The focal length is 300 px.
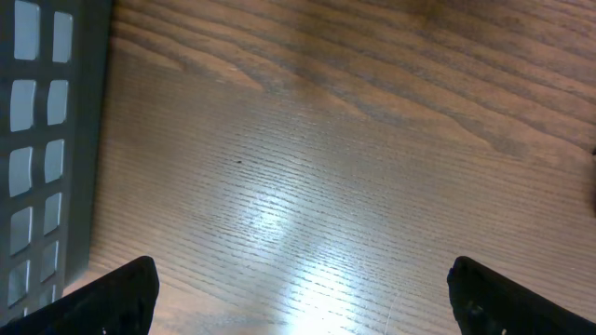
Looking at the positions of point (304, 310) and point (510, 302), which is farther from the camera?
point (304, 310)

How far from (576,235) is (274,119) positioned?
22.7 centimetres

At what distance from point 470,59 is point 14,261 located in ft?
0.997

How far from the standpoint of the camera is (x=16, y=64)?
14.8 centimetres

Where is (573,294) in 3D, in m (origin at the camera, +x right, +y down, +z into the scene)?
(0.200, 0.092, 0.219)

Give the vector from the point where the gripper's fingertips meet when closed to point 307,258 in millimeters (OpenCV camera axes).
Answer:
(7, 36, 141)

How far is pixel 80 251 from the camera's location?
24.2cm

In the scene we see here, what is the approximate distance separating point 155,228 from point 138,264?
0.173m

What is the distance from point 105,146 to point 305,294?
0.197 m

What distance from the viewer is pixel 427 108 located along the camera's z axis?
0.201 meters

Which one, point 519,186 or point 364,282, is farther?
point 364,282

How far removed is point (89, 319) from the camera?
0.070 meters

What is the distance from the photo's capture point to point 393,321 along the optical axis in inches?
9.48

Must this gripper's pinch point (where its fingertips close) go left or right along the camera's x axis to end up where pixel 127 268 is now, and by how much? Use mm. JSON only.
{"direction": "left", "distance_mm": 47}

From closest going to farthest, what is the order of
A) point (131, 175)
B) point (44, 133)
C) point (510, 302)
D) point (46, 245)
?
point (510, 302), point (44, 133), point (46, 245), point (131, 175)

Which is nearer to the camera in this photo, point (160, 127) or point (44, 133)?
point (44, 133)

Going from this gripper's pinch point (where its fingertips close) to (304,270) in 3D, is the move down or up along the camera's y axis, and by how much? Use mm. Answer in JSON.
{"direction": "down", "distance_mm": 47}

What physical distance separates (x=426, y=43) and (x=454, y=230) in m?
0.132

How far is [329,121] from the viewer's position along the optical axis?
211 millimetres

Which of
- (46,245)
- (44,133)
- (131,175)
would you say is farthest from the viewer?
(131,175)

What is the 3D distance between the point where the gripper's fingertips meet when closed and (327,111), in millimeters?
137

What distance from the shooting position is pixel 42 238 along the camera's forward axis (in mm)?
194

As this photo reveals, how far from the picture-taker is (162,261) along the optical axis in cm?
25.2

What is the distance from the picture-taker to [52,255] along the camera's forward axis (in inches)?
8.20

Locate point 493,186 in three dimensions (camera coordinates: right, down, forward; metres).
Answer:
(0.134, 0.012, 0.208)

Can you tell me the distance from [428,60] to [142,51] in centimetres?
19.7

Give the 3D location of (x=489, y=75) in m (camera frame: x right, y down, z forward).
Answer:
(0.122, -0.060, 0.193)
